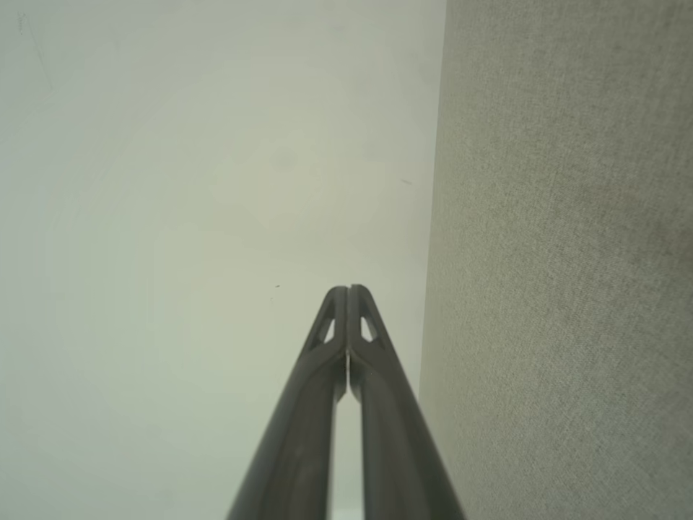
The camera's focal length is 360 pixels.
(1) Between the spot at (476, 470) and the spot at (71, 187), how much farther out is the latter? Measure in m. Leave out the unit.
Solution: 0.212
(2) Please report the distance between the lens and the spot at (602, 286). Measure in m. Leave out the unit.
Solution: 0.151
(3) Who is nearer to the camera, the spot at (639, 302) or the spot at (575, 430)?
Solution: spot at (639, 302)
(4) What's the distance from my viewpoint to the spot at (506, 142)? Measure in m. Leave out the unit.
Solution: 0.238
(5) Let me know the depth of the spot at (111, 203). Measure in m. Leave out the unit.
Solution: 0.514
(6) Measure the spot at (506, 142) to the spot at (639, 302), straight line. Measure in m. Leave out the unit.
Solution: 0.143
